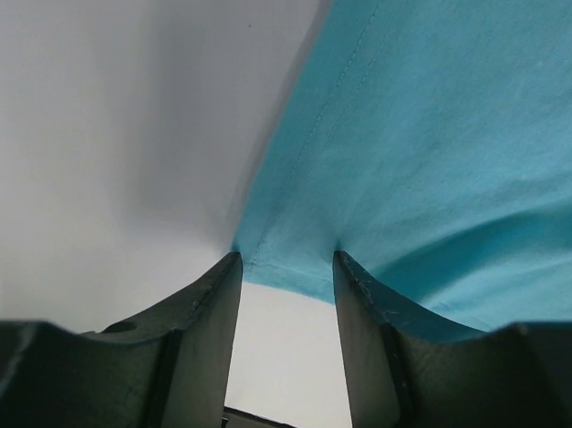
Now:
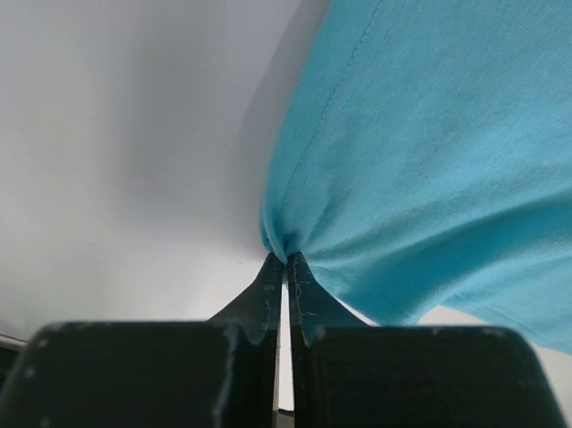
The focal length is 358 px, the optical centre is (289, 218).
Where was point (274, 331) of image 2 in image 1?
on the gripper
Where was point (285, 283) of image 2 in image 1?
moved
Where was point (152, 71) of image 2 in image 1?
[160, 92]
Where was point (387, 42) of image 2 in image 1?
[371, 68]
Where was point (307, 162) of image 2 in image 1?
[301, 176]
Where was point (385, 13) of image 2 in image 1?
[369, 43]
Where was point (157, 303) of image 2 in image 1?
hidden
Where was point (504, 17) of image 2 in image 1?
[476, 48]
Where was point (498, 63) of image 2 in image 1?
[473, 87]
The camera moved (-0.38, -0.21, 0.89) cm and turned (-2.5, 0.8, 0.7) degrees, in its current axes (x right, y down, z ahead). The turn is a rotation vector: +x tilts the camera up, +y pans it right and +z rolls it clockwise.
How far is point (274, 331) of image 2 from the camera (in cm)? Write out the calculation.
In image 1: it moves with the camera, so can't triangulate
Depth ≈ 7.3 cm
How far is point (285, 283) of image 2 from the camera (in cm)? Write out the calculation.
In image 1: it moved, so can't triangulate
Depth ≈ 11.4 cm
